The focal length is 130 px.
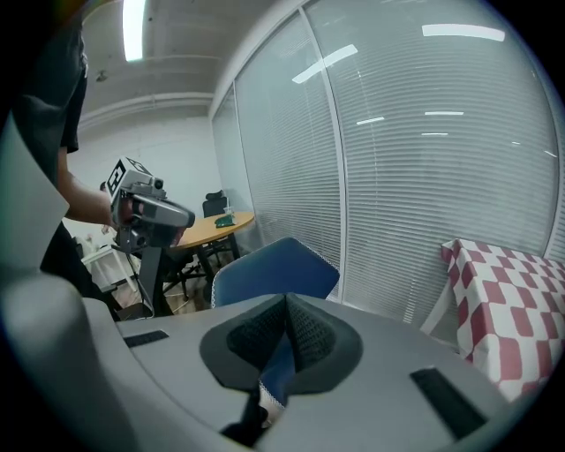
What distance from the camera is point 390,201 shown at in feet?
1.814

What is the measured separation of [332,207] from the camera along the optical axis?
0.811 meters

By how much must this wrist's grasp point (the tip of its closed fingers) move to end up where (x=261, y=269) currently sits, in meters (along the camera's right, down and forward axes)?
(-0.056, 0.065, 0.248)

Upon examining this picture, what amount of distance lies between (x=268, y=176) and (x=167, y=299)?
1.930 metres

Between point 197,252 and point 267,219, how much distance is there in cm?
76.9

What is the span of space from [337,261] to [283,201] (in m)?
0.654

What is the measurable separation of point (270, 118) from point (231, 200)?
1525 mm

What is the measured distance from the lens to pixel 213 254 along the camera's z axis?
87.99 inches

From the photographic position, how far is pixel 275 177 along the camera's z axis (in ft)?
3.730

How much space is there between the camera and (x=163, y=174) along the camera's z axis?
1822 millimetres

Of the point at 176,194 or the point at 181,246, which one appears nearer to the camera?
the point at 181,246

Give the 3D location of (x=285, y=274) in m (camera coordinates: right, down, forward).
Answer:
(0.003, 0.145, 0.396)

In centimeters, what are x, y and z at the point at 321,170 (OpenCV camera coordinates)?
(23.1, -34.8, 78.7)

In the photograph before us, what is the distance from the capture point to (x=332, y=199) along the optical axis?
0.797 metres

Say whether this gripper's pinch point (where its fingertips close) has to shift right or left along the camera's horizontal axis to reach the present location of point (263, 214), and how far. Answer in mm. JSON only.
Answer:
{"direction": "left", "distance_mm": 230}

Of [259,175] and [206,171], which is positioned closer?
[259,175]

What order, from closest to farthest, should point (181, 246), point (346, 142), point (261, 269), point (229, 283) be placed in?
point (229, 283) → point (261, 269) → point (346, 142) → point (181, 246)

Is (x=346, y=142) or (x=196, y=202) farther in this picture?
(x=196, y=202)

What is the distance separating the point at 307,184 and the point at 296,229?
0.399 meters

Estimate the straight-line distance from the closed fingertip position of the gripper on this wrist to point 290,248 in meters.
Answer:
0.330

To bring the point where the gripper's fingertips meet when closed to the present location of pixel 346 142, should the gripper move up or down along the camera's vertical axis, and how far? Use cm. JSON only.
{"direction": "up", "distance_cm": 50.7}

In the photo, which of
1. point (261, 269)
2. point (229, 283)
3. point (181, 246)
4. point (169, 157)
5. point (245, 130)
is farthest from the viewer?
point (169, 157)

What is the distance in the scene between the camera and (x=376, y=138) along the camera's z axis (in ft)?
1.652

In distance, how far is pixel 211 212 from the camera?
2303mm

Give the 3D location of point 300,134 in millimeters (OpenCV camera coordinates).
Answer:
(107, -623, 804)

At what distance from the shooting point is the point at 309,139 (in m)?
0.771

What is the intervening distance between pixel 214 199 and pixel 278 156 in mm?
1800
